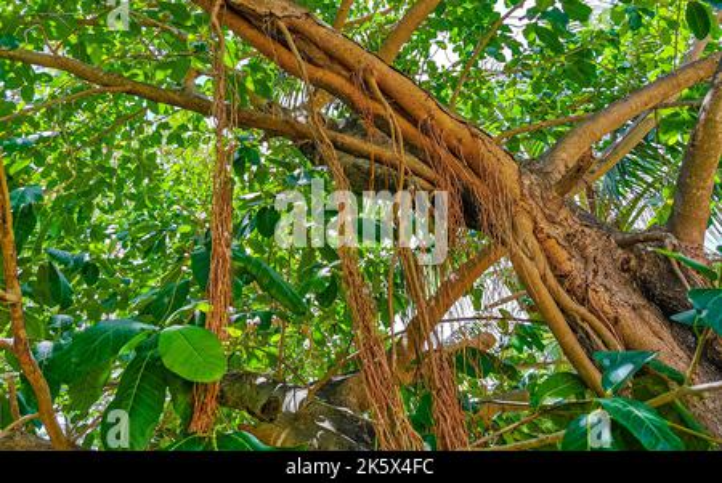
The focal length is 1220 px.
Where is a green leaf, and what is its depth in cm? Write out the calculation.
Position in the image: (93, 349)
Endpoints: (52, 373), (146, 324)
Span in the image = sqrt((146 - 52)^2 + (373 - 324)^2) = 106 px
Actual span: about 25.0 cm
Depth = focal length * actual span / span in the image = 1220 * 25.0 / 106 = 287.7 cm
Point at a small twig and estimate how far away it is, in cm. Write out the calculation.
Position in the image: (528, 443)
Endpoints: (477, 450), (563, 437)
Span in the image = sqrt((563 - 477)^2 + (450 - 437)^2) = 87 px
Actual span: about 22.7 cm
Depth = focal length * actual span / span in the image = 1220 * 22.7 / 87 = 318.3 cm
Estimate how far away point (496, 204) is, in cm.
384.6
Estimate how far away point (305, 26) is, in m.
3.772
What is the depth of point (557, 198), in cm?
415.0
